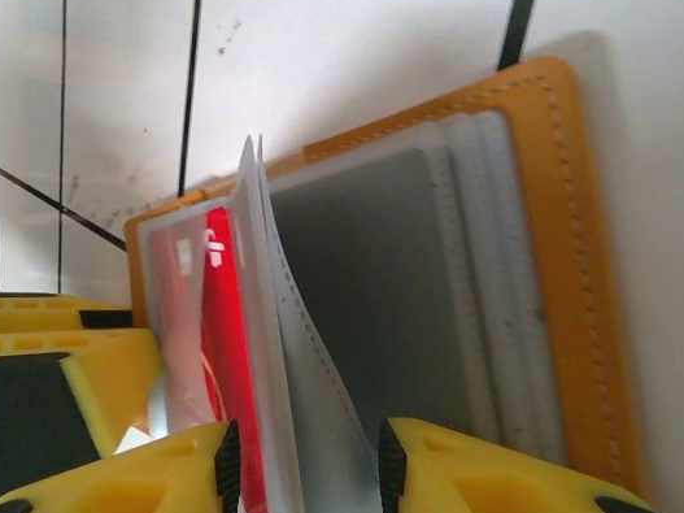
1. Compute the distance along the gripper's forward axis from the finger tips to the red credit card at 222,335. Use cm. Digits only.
4.8
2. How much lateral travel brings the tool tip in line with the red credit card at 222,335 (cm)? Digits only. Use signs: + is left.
+2.3
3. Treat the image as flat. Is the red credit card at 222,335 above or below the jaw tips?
above
